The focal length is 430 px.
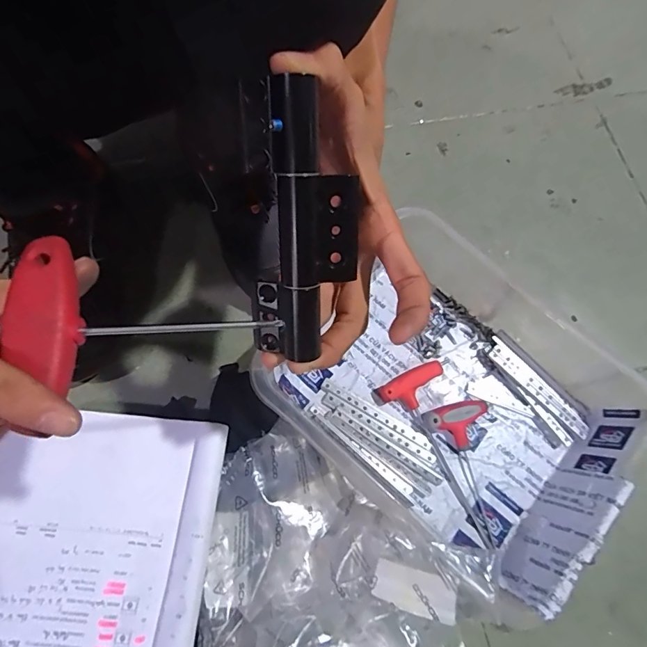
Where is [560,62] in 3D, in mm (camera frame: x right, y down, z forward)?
(365, -403, 661)

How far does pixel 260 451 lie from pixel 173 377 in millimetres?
140

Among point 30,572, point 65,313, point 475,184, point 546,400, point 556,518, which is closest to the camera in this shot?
point 65,313

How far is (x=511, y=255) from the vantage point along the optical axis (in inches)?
21.48

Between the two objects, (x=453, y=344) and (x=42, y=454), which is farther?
(x=453, y=344)

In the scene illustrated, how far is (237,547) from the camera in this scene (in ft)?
1.168

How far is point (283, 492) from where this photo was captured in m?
0.391

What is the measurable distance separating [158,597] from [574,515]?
36.8 centimetres

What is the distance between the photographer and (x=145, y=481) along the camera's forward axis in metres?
0.361

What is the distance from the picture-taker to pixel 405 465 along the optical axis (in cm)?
44.9

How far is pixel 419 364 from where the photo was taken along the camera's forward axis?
1.609 feet

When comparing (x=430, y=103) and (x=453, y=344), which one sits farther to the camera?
(x=430, y=103)

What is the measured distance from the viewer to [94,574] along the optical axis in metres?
0.333

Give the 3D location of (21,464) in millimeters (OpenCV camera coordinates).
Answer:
(-249, 116, 354)

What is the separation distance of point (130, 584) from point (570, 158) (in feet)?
2.348

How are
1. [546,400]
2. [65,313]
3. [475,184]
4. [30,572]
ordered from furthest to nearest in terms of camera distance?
[475,184] > [546,400] > [30,572] > [65,313]

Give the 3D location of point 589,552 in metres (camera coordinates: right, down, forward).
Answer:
(0.226, 0.194, 0.364)

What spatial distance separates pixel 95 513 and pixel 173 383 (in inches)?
5.77

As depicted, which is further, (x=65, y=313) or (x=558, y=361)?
(x=558, y=361)

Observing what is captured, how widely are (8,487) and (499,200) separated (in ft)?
2.054

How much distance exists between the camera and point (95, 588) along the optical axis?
0.330 meters

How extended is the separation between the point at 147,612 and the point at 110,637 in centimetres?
2.9

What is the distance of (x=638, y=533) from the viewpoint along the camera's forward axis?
17.14 inches
